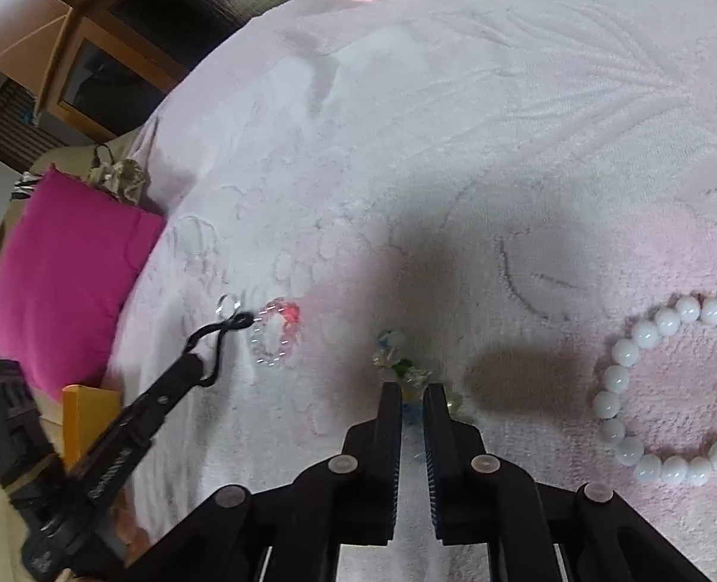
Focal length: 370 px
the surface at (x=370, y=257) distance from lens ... 18.5 cm
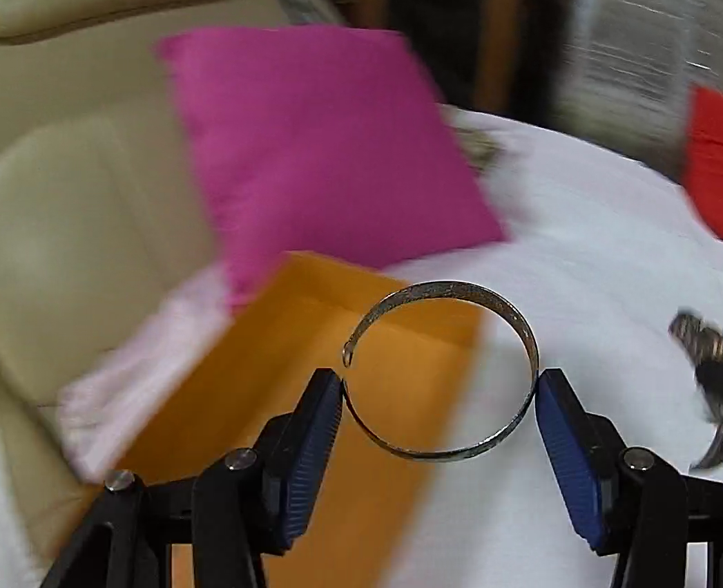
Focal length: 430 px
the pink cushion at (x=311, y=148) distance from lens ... 43.3 cm
